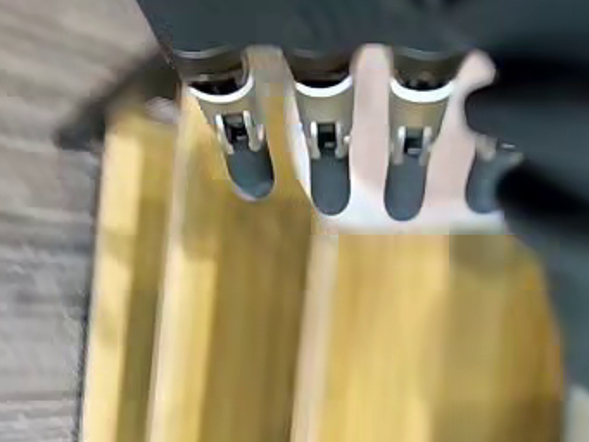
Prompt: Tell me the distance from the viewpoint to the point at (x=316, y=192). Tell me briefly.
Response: About 17.8 cm.

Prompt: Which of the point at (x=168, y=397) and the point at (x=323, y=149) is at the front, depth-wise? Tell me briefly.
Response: The nearer one is the point at (x=323, y=149).

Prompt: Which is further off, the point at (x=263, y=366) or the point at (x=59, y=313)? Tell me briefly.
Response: I think the point at (x=59, y=313).

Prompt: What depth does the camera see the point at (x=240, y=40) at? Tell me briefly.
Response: About 8.2 cm from the camera.

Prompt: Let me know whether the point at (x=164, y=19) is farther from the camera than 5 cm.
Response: Yes

